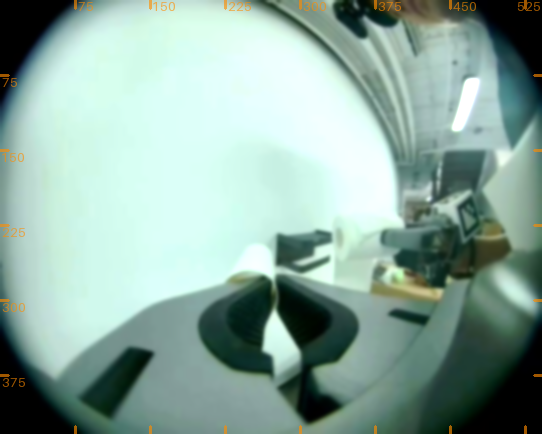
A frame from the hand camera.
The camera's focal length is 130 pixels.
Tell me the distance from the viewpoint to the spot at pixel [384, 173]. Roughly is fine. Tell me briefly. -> Maybe 1254mm.
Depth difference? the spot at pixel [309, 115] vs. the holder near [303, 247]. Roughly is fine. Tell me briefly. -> 124mm farther.
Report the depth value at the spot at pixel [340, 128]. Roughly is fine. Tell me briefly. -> Depth: 544mm.
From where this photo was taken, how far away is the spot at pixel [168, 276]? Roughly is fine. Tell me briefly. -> Somewhere near 202mm.
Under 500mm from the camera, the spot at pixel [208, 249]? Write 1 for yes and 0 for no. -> 1
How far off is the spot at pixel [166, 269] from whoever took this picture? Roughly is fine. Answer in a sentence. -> It's about 200mm away.
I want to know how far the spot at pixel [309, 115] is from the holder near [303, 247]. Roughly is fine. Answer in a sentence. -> It comes to 479mm.
